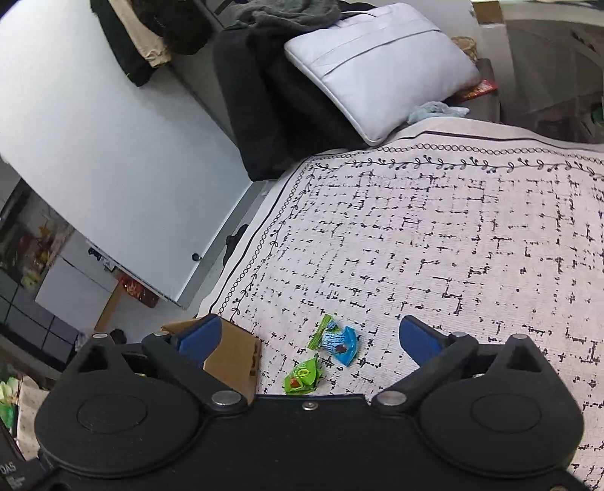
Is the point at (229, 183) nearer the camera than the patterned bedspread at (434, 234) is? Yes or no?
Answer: No
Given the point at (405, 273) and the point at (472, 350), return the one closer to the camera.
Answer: The point at (472, 350)
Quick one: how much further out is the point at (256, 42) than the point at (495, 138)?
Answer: 8.4 centimeters
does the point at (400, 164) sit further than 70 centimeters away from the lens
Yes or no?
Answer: No
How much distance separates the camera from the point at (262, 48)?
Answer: 42.8 centimeters
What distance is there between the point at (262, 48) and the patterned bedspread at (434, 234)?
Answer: 44.4 centimeters
